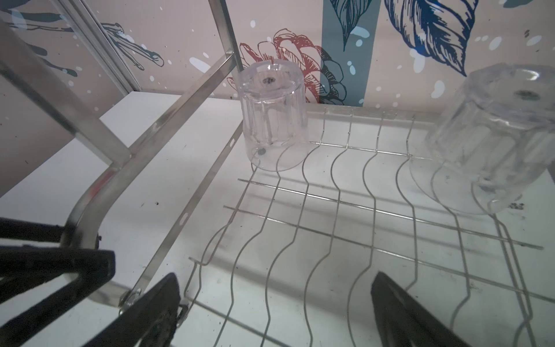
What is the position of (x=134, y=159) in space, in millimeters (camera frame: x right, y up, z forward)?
(-97, 7, 133)

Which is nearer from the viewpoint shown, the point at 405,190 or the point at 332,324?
the point at 332,324

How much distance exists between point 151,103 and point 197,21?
0.216 metres

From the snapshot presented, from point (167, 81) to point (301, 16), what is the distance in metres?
0.394

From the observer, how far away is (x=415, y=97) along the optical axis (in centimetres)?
34.8

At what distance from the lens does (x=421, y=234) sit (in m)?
0.218

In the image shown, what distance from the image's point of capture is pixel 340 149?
311mm

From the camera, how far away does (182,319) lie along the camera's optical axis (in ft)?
0.667

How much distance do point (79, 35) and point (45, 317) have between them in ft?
2.073

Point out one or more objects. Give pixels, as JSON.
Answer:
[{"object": "upturned glass", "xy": [271, 120]}]

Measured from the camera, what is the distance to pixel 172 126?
158mm

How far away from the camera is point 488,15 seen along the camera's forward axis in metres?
0.256

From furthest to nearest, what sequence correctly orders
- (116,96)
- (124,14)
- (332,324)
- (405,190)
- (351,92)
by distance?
(116,96) → (124,14) → (351,92) → (405,190) → (332,324)

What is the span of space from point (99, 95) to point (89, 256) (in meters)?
0.594

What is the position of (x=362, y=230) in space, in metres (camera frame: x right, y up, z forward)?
(0.102, -0.066, 0.229)

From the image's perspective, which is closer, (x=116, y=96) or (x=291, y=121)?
(x=291, y=121)

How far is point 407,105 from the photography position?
36.1 cm

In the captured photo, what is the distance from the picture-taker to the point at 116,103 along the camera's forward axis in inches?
22.07
